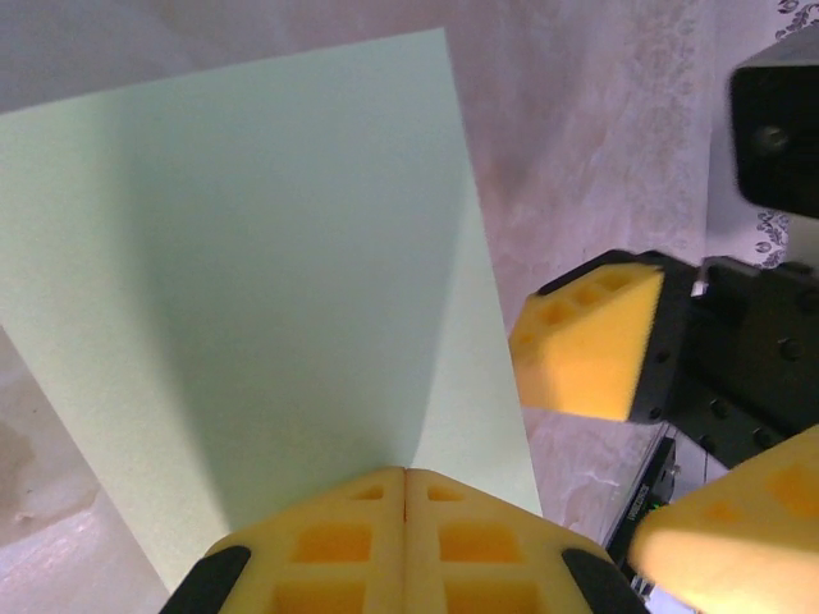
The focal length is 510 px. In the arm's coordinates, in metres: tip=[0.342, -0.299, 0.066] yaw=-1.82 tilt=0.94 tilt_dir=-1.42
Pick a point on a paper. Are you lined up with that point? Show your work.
Paper: pixel (251, 312)
Going straight down, the gripper lands at: (362, 477)
Gap right in the picture: about -0.019 m
Gap up in the picture: about 0.035 m
Picture right, in the arm's axes = (cos(yaw), sin(yaw)) = (cos(-1.82), sin(-1.82)) = (-0.247, -0.969)
Picture up, in the arm's axes = (-sin(yaw), cos(yaw)) = (0.969, -0.247)
Move = gap right * picture right + gap up * picture up = -0.019 * (-0.247, -0.969) + 0.035 * (0.969, -0.247) = (0.039, 0.010) m
Goal = tip + move = (0.342, -0.299) + (0.039, 0.010) = (0.381, -0.289) m
Distance to move = sqrt(0.039^2 + 0.010^2) = 0.040 m
Lined up (within 0.02 m)? 0.040 >= 0.02, so no
